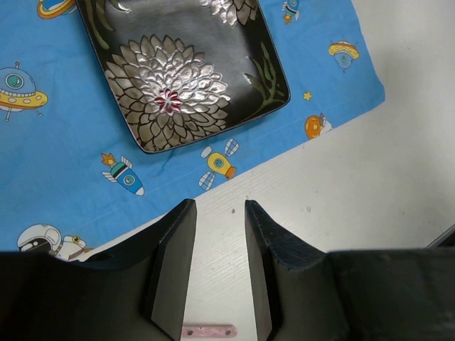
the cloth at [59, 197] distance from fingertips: 20.1 cm
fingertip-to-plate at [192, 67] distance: 21.7 cm
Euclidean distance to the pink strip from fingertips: 22.7 cm
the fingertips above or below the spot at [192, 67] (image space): below
